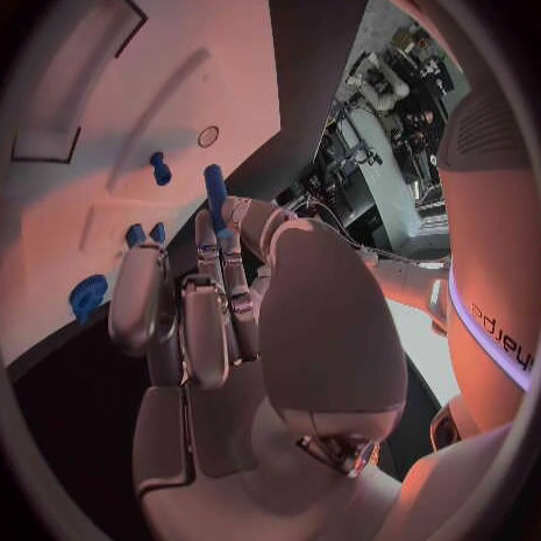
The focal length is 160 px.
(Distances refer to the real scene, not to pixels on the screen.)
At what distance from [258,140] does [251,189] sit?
0.526ft

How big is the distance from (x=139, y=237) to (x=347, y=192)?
60.99 inches

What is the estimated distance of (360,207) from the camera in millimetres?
1310

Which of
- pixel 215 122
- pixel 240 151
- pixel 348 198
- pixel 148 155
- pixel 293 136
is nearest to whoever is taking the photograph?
pixel 148 155

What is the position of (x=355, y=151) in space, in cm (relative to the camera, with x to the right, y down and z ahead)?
(78.4, -86.9, 116.3)

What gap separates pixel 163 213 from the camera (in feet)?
0.545

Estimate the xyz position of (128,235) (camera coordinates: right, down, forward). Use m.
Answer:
(-0.158, -0.031, 0.130)

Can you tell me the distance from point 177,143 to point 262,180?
27.5 centimetres

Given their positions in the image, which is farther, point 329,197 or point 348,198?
point 348,198

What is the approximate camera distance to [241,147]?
0.586ft

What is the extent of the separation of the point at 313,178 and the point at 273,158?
13.40 inches

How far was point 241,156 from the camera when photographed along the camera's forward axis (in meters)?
0.200

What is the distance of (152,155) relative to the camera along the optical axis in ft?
0.294

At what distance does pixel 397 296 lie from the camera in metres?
0.348

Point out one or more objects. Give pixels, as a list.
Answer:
- task board (132, 119)
- blue peg (214, 187)

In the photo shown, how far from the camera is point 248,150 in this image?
0.652 ft

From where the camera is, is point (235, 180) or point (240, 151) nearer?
point (240, 151)

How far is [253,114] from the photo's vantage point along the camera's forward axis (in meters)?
0.138
